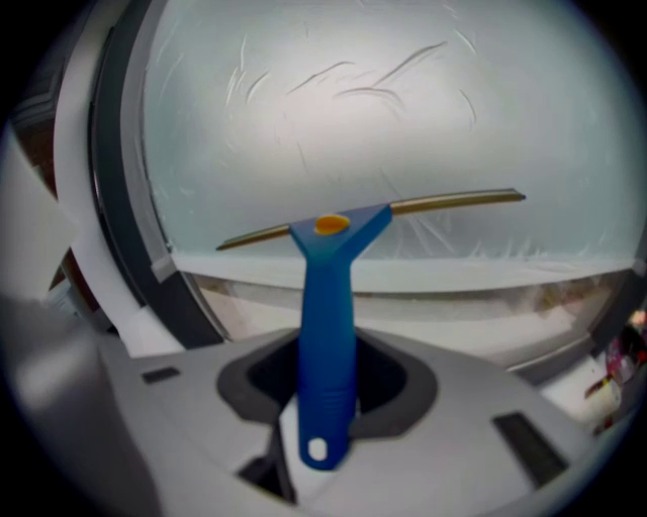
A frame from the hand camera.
Query: please estimate depth for the spot at (267, 310)
1. 51.2cm 2. 103.4cm 3. 420.9cm 4. 208.6cm
Result: 1. 51.2cm
Query: Need to know if the spot at (238, 254) is further from the camera than the spot at (368, 347).
1. Yes 2. No
Result: 1. Yes
Query: What is the Euclidean distance between the spot at (265, 338) and the spot at (253, 272)?
1. 1.5cm 2. 7.3cm 3. 15.8cm 4. 3.4cm
Result: 3. 15.8cm
Query: How much larger is the depth of the spot at (390, 150) than that of the spot at (265, 338)?
1. 3.9cm 2. 7.9cm 3. 5.5cm 4. 2.7cm
Result: 4. 2.7cm
